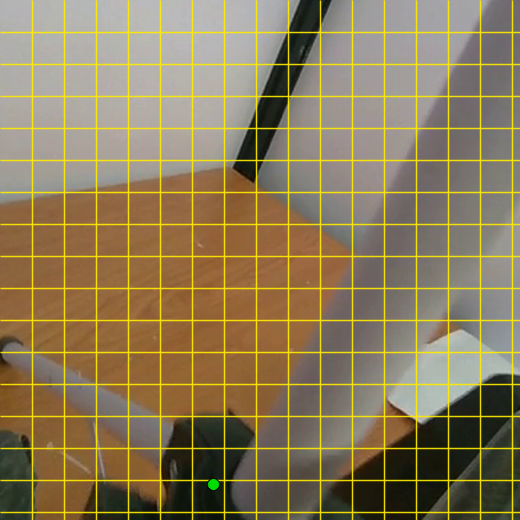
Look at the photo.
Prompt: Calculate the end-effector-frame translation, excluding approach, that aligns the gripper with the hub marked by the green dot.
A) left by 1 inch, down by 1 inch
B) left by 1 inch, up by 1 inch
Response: A)

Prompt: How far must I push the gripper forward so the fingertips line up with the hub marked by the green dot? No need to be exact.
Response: 1 inch

